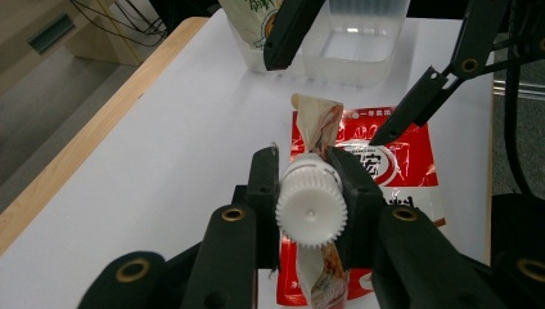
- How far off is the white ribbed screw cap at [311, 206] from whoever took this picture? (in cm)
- The camera is 7.4 cm from the white ribbed screw cap at [311, 206].
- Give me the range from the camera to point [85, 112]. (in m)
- Approximately 1.443 m.
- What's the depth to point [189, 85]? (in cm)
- Looks like 45.7 cm.
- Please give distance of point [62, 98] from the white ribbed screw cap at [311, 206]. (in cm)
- It's about 191.7 cm.
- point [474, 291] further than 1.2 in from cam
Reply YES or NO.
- YES
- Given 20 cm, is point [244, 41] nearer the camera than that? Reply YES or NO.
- NO
